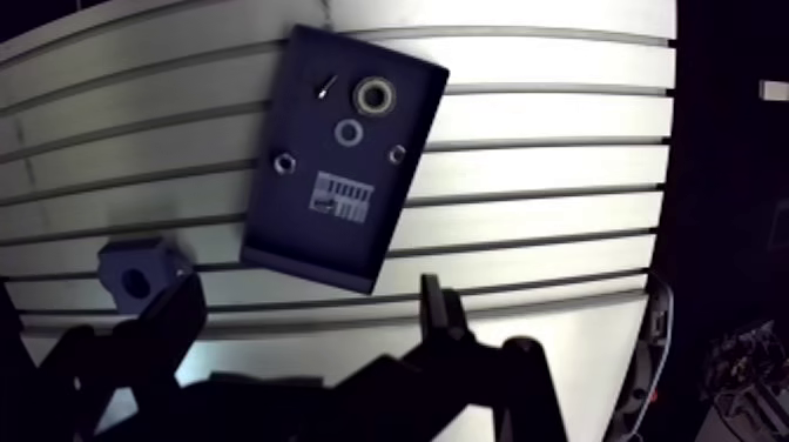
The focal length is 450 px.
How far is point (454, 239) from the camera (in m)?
0.42
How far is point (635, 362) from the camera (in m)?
0.50
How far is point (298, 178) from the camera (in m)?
0.38
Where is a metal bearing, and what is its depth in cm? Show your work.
Pixel: (373, 92)
Endpoints: (353, 96), (396, 96)
Apparent span = 396 - 353 = 43 px
Physical span: about 3.4 cm
Depth = focal length * physical span / apparent span = 450 * 3.4 / 43 = 35.6 cm
